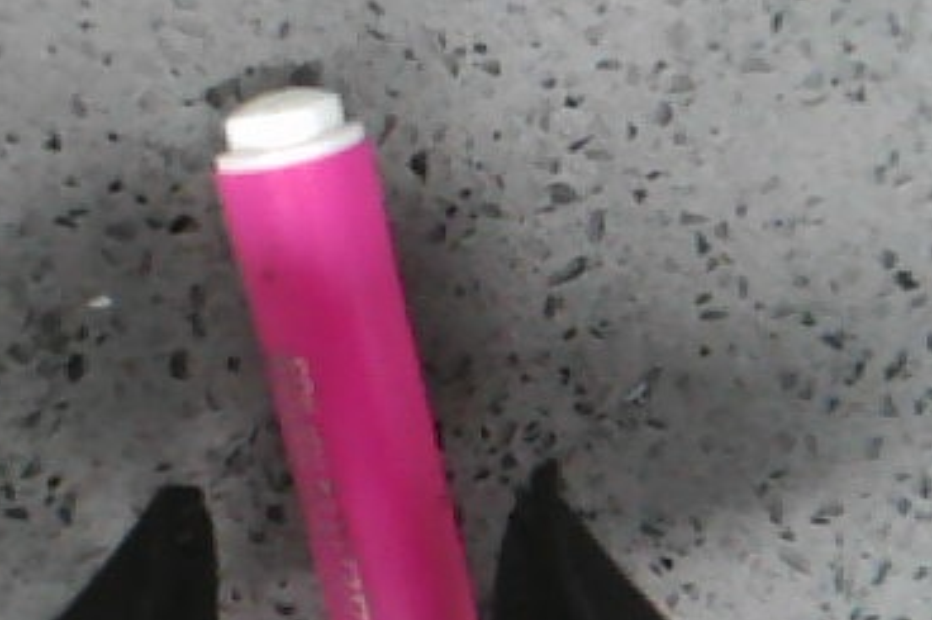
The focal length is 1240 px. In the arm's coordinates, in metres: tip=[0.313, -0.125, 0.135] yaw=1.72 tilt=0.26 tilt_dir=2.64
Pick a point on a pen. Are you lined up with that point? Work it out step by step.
Pen: at (327, 403)
Spot straight below the gripper: (345, 541)
Offset right in the image ≈ -0.003 m
Offset up in the image ≈ 0.015 m
Image right, in the arm's axes = (cos(yaw), sin(yaw)) = (cos(1.72), sin(1.72)) = (-0.149, 0.989)
Image up, in the arm's axes = (-sin(yaw), cos(yaw)) = (-0.989, -0.149)
Move = offset right × image right + offset up × image up = -0.003 × (-0.149, 0.989) + 0.015 × (-0.989, -0.149) = (-0.014, -0.005) m
Goal = tip + move = (0.313, -0.125) + (-0.014, -0.005) = (0.299, -0.130) m
Distance to move = √((-0.014)² + (-0.005)²) = 0.015 m
Lined up (within 0.02 m)? 0.015 < 0.02, so yes
